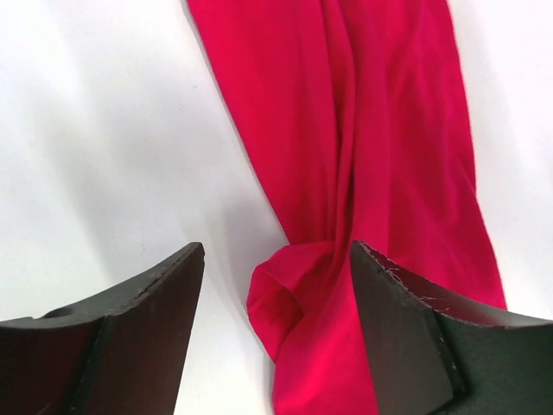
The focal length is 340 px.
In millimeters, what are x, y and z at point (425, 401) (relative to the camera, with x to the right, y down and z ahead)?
(34, 45, 78)

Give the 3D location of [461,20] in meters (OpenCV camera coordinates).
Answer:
(0.127, -0.132, 0.232)

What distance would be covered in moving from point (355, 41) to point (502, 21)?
0.446 feet

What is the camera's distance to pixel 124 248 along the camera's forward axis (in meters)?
0.186

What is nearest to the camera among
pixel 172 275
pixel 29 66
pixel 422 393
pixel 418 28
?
pixel 422 393

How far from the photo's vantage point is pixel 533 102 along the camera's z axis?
0.807ft

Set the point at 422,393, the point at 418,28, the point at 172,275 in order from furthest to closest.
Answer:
the point at 418,28 > the point at 172,275 > the point at 422,393

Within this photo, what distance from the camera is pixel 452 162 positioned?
0.684ft

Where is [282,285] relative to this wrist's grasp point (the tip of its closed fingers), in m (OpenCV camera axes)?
(0.003, 0.024, 0.039)

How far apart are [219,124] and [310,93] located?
0.055m

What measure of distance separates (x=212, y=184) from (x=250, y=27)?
9.3 cm

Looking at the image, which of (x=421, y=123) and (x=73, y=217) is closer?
(x=73, y=217)

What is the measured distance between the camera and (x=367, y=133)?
0.179 metres

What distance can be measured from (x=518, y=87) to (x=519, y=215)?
3.67 inches

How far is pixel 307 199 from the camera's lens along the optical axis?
7.61 inches

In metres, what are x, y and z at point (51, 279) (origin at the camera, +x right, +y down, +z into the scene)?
(-0.122, 0.037, 0.178)

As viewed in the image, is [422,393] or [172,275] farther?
[172,275]

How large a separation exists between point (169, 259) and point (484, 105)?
23.7 centimetres

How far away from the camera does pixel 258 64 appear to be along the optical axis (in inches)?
7.63

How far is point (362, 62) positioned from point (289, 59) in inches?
1.63

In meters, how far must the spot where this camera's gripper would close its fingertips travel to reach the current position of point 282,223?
0.053

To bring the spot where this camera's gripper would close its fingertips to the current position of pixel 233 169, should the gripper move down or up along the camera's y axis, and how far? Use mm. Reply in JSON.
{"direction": "up", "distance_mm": 42}

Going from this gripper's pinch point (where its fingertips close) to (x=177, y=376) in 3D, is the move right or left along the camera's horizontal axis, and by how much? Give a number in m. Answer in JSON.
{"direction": "left", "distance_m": 0.033}

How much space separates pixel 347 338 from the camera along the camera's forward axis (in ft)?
0.584

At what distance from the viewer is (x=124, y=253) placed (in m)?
0.186

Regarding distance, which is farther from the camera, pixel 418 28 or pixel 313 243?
pixel 418 28

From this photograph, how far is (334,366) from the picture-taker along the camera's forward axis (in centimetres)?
18.3
